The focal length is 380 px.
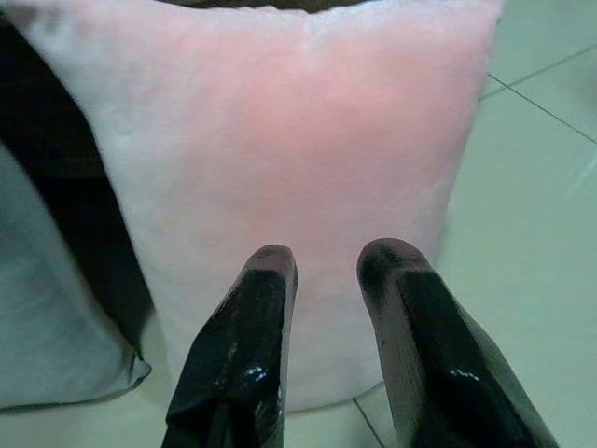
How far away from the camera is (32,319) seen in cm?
32.1

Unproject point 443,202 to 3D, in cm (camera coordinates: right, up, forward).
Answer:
(10.3, 1.8, 27.0)

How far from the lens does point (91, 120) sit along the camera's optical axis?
223 millimetres

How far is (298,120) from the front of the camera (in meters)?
0.21

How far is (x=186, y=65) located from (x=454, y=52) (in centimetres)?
15.6

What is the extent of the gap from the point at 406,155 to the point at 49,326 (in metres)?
0.33

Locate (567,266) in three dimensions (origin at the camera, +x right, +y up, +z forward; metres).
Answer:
(0.366, -0.054, 0.513)

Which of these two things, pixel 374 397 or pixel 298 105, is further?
pixel 374 397

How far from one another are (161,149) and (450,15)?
0.19 m

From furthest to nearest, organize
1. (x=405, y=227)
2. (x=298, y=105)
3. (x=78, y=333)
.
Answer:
(x=78, y=333) > (x=405, y=227) > (x=298, y=105)

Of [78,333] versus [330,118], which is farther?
[78,333]

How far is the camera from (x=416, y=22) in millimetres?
220

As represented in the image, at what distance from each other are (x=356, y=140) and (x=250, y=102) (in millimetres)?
64

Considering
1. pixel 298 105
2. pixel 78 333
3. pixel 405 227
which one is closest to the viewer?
pixel 298 105

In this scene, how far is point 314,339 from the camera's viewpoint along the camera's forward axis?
0.958 feet

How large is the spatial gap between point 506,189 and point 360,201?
46.2cm

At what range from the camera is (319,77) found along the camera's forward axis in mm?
213

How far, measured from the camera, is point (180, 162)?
0.22 m

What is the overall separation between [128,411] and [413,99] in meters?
0.44

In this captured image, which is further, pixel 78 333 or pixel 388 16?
pixel 78 333

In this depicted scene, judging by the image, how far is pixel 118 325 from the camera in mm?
487

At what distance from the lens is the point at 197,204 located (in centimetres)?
22.9

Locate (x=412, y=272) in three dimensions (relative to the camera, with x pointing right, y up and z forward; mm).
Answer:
(23, -9, 77)
